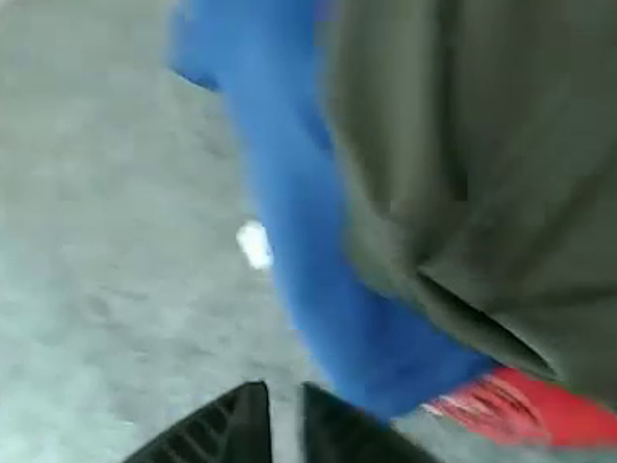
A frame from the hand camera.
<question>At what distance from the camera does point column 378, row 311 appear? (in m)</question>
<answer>0.206 m</answer>
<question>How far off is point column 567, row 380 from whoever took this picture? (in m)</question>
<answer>0.181 m</answer>
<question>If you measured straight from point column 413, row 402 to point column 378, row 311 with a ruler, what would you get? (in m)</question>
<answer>0.028 m</answer>
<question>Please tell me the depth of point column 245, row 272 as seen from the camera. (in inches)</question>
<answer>12.0 in</answer>
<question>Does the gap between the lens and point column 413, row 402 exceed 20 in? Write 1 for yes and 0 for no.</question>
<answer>0</answer>
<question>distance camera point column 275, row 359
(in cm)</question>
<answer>28.7 cm</answer>
